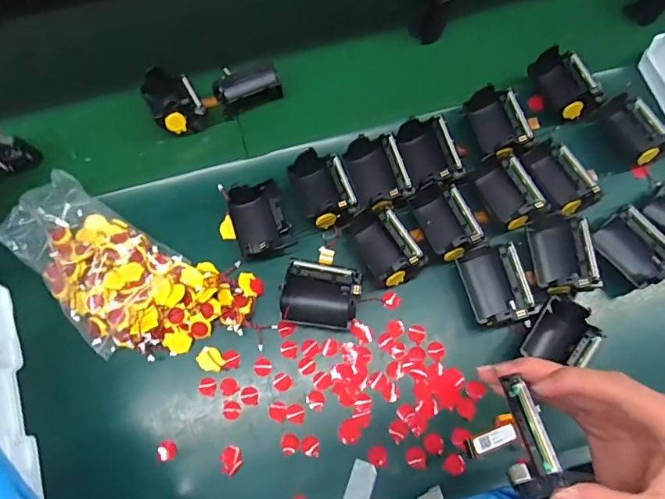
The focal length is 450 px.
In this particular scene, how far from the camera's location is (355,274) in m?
0.415

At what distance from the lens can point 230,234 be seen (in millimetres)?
447

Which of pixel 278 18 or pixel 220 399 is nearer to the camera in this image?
pixel 220 399

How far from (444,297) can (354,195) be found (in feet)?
0.432

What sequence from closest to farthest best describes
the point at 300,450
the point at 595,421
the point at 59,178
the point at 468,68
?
1. the point at 595,421
2. the point at 300,450
3. the point at 59,178
4. the point at 468,68

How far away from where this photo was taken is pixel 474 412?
0.397m

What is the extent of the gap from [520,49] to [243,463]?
0.625m

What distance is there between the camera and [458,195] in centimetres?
43.8

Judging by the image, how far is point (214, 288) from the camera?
0.427m

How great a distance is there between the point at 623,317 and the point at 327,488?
12.23 inches

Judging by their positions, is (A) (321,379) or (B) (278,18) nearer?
(A) (321,379)

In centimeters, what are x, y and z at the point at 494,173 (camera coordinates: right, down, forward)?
(16.4, -7.7, 45.9)

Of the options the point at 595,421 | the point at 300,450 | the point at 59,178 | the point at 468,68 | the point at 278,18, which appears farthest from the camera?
the point at 278,18

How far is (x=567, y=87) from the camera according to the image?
47.5cm

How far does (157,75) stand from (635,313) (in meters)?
0.543

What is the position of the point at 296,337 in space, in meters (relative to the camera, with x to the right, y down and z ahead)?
(-0.034, 0.082, 0.423)

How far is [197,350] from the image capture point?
0.419 meters

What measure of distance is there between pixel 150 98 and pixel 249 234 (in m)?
0.208

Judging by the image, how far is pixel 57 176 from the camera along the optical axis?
44.8cm

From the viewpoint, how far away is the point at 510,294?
41.5cm

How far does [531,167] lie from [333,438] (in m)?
0.321

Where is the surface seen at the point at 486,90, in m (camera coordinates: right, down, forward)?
(0.158, -0.164, 0.468)
